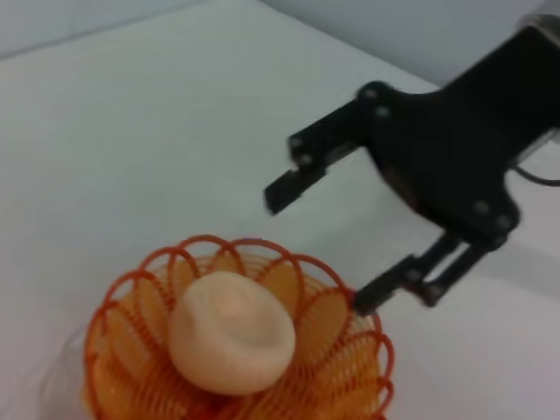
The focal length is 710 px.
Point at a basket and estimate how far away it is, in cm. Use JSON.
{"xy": [365, 371], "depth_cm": 35.9}
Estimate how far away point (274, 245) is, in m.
0.408
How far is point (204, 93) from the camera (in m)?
0.666
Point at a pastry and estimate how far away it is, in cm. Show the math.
Location: (231, 332)
Edge pixels: (178, 302), (284, 372)
Size in the image = sqrt((284 - 178)**2 + (372 - 302)**2) = 127 px
True size ~ 5.9 cm
Distance from the camera = focal length * true size / size in the image = 710 * 5.9 / 127 = 33.0 cm
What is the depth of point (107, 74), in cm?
63.8
